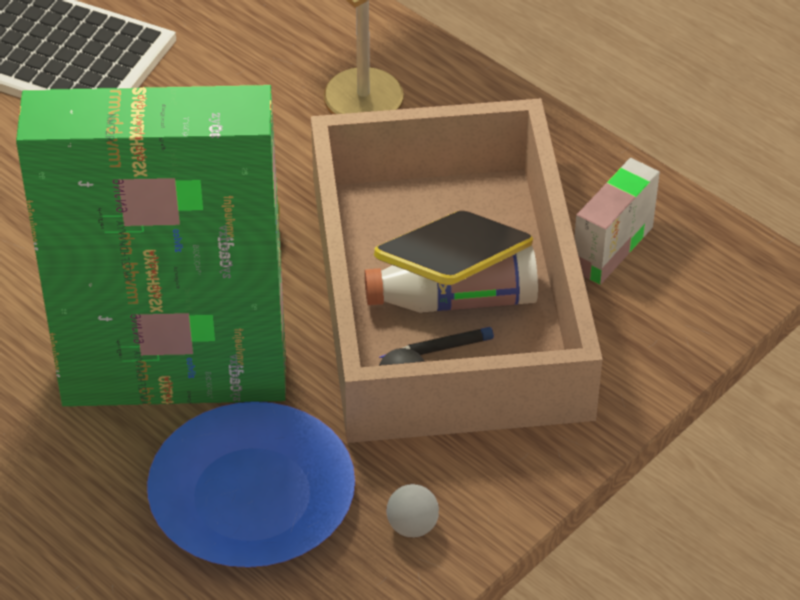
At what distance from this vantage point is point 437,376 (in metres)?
1.691

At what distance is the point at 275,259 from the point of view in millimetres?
1643

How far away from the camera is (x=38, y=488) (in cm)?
170.7

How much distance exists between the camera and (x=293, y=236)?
189.1cm

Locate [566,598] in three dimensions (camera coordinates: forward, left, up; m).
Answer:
(2.741, -0.208, -0.373)

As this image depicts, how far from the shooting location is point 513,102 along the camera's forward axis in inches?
74.64

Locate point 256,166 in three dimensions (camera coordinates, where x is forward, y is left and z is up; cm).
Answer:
(157.1, 10.3, 9.6)

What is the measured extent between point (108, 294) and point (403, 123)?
34.6 centimetres

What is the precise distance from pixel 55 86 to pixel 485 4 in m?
1.606

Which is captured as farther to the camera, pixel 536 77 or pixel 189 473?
pixel 536 77

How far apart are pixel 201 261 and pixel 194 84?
41.8 centimetres

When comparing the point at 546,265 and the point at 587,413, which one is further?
the point at 546,265

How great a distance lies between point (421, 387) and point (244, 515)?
16.8 centimetres

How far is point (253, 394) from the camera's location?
69.23 inches

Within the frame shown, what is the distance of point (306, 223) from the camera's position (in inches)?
74.87

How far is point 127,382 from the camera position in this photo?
5.716ft

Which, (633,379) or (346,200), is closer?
(633,379)

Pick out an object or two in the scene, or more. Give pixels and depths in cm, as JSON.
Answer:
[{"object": "pen", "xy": [451, 341], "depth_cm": 179.4}, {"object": "ball", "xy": [412, 510], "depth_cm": 164.9}]
